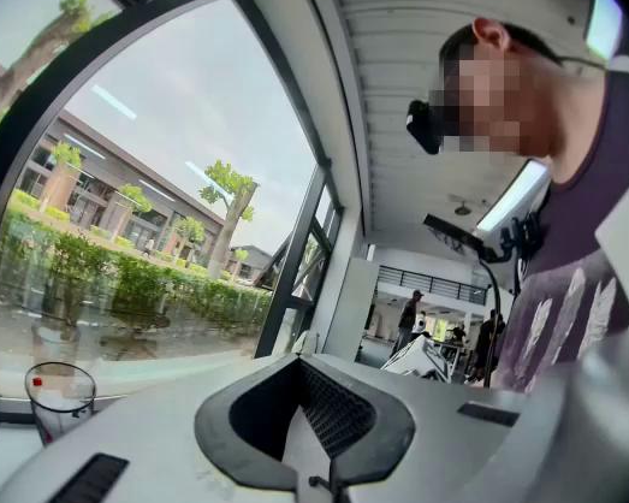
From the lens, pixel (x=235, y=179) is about 0.9 m away.
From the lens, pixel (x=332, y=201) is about 2.2 m away.
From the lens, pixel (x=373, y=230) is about 3.4 m away.
